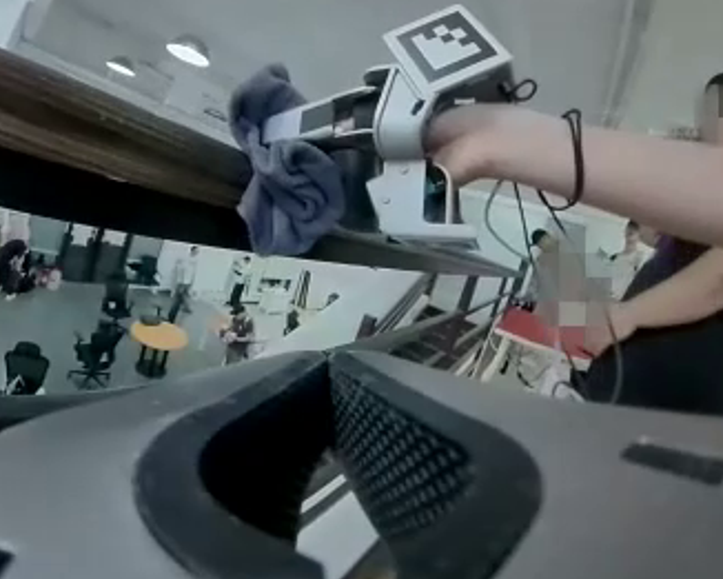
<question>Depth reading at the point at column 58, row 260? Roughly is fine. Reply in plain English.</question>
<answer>The camera is 655 cm from the point at column 58, row 260.</answer>
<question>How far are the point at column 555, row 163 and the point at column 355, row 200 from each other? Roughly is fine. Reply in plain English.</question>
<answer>Roughly 15 cm.</answer>
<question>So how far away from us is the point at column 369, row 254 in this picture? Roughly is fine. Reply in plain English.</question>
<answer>Somewhere near 53 cm.</answer>
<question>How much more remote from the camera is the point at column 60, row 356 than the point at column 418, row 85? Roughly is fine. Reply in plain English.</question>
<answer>Approximately 461 cm.</answer>
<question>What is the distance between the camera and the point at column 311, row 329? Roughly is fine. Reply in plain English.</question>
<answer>Roughly 370 cm.</answer>
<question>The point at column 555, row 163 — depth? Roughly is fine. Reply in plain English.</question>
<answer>Roughly 21 cm.</answer>
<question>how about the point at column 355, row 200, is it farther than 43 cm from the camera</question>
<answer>No.</answer>
